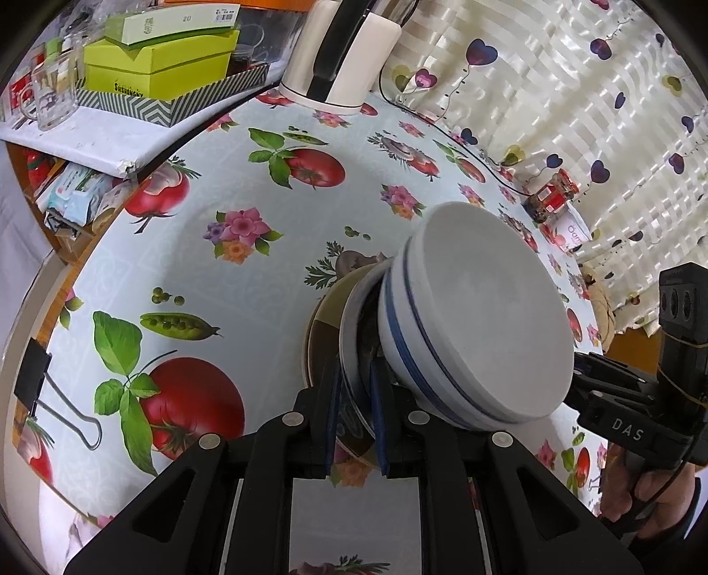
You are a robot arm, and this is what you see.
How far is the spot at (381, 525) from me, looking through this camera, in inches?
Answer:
Approx. 5.4 in.
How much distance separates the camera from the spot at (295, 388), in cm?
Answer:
Approx. 16.3 cm.
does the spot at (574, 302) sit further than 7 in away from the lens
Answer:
Yes.
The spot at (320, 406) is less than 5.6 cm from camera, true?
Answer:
No.
